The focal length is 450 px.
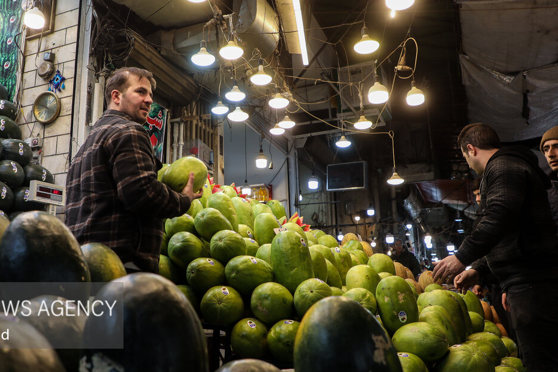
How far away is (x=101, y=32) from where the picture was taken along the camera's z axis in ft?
20.8

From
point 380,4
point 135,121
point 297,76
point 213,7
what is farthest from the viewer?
point 297,76

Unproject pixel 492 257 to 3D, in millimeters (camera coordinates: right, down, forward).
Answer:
(1283, 428, 2869)

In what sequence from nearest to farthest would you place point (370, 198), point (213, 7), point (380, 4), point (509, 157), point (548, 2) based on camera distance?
point (509, 157), point (548, 2), point (213, 7), point (380, 4), point (370, 198)

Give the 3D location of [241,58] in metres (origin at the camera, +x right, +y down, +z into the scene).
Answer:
(-0.62, -2.09, 7.24)

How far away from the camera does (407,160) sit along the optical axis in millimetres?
17780

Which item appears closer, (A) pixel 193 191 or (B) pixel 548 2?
(A) pixel 193 191

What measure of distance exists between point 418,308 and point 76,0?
6.38 metres

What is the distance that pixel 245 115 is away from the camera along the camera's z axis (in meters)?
7.74

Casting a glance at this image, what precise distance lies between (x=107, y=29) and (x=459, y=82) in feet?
30.0

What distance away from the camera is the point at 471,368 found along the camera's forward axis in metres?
2.11

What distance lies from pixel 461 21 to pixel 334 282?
13.9 feet

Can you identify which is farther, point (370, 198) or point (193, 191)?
point (370, 198)

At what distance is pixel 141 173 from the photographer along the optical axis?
1.92 metres

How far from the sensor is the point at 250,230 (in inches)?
122

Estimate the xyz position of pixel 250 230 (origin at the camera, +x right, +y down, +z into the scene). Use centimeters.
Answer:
(-20, 30, 311)

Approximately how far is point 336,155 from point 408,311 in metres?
15.7

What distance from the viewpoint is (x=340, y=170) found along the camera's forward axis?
14494 mm

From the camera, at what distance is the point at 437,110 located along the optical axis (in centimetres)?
1504

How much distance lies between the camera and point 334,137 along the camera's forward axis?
1382cm

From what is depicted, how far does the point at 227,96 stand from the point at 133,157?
5165mm

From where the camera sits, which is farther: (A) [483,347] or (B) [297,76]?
(B) [297,76]

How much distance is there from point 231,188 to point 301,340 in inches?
117
